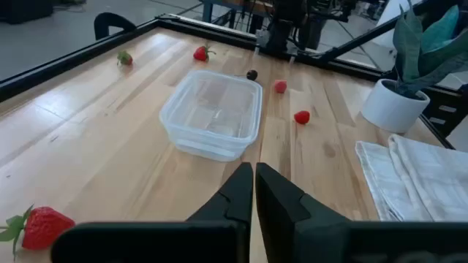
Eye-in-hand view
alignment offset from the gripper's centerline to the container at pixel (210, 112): Left: 5.5 cm / down: 4.8 cm
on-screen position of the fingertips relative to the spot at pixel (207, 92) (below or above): Below
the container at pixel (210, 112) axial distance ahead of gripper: 29.6 cm
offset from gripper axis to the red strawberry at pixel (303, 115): Right: 11.0 cm / down: 6.0 cm
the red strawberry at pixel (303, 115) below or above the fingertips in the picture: Above
